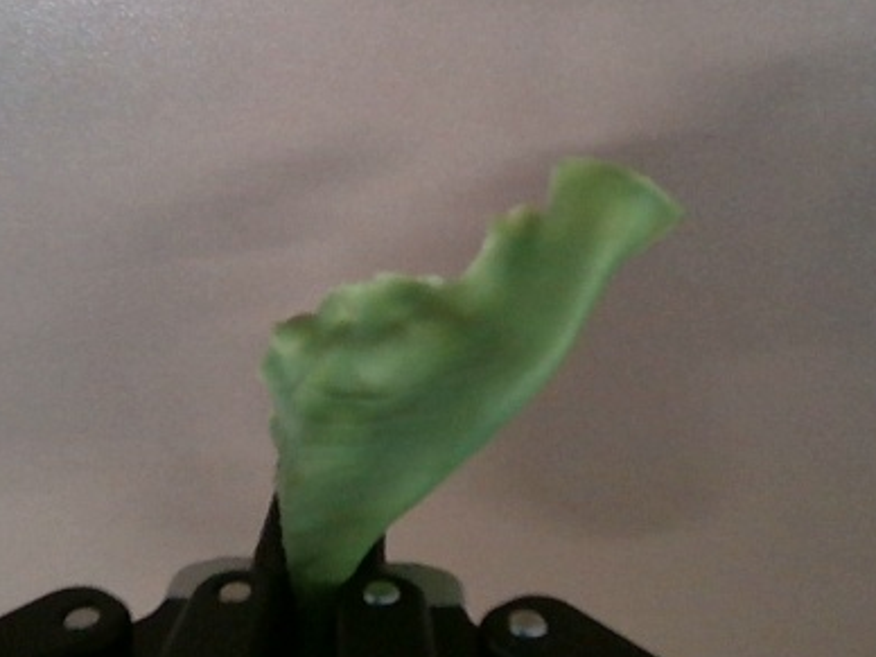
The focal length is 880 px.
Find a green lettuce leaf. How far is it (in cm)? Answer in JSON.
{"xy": [423, 371], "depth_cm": 12.5}
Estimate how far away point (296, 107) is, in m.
0.222
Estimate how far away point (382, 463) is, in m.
0.126
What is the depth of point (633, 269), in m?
0.228
